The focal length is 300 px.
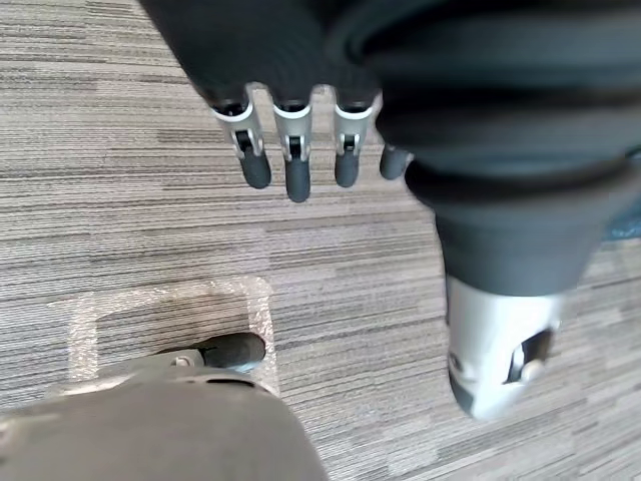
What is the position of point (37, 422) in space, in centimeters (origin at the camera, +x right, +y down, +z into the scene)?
(-14.1, 8.4, 14.4)

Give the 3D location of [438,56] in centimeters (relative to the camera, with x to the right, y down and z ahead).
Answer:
(1.6, -2.8, 4.4)

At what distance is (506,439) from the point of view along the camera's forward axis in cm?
64.9

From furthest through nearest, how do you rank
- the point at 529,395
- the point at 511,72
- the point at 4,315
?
the point at 529,395 → the point at 4,315 → the point at 511,72

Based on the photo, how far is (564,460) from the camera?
0.680m

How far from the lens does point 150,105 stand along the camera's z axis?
1.844ft

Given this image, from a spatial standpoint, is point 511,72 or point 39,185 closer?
point 511,72

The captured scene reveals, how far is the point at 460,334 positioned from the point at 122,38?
2.528 ft

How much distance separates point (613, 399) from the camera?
29.48 inches

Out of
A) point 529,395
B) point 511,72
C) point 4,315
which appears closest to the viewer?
point 511,72

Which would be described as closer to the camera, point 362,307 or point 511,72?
point 511,72

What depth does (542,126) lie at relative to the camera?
4.2 cm

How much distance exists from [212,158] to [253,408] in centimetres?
51.7

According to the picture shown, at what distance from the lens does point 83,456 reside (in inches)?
4.96

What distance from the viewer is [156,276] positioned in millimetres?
522

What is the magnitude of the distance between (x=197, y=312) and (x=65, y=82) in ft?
1.532

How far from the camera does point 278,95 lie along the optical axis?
0.080m

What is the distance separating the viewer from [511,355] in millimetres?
72

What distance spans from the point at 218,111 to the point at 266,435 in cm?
15.4

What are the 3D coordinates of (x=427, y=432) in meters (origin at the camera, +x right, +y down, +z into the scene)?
(0.196, 0.366, 0.604)

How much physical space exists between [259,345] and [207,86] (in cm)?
50.7

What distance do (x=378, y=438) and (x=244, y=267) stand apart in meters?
0.411
